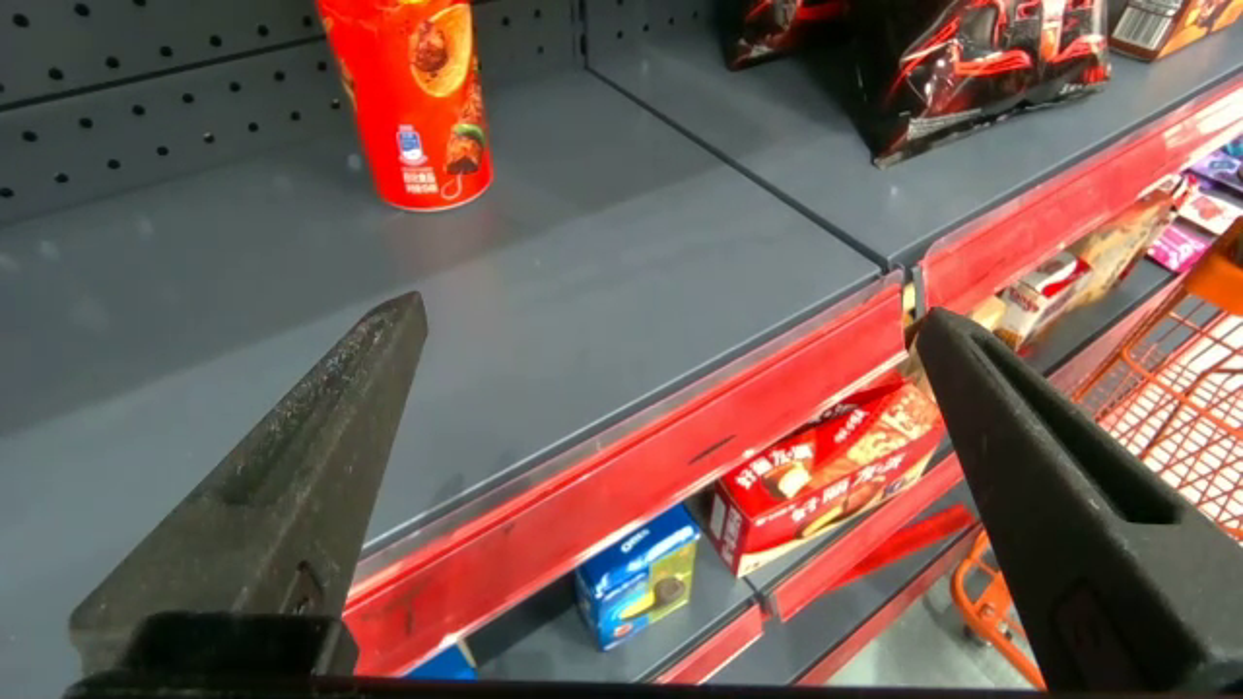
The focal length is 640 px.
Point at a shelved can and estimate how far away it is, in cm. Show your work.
Pixel: (408, 98)
Edges: (354, 108), (481, 92)
Apparent size = sqrt((481 - 354)**2 + (108 - 92)**2) = 128 px
Physical size ~ 6.0 cm
Depth = focal length * physical size / apparent size = 640 * 6.0 / 128 = 30.0 cm
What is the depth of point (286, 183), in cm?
35.9
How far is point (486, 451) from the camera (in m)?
0.24
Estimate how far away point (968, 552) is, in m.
1.06
